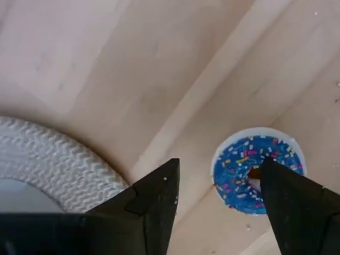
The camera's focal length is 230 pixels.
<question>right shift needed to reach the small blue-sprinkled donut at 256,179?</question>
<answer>Yes.</answer>
